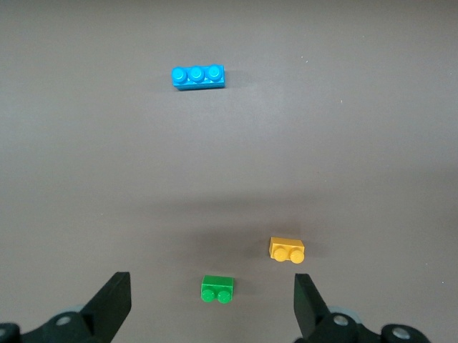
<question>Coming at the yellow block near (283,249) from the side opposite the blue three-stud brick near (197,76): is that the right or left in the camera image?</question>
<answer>Right</answer>
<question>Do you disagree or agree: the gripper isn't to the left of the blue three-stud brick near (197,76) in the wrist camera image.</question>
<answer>Agree</answer>
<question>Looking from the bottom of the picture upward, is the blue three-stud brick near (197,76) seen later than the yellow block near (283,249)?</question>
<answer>Yes</answer>
